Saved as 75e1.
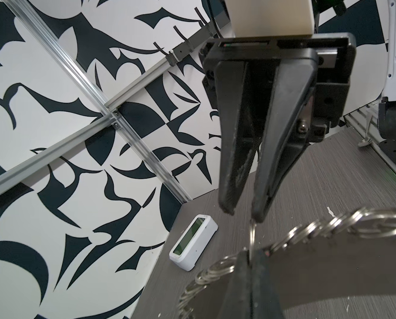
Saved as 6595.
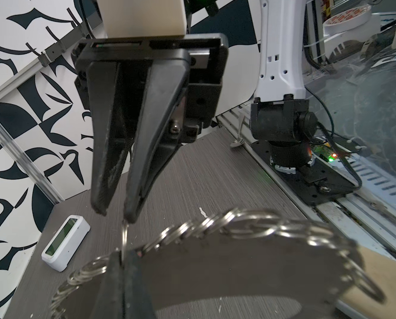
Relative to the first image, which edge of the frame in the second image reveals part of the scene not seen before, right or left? right
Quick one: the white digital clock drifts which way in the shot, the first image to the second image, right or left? left
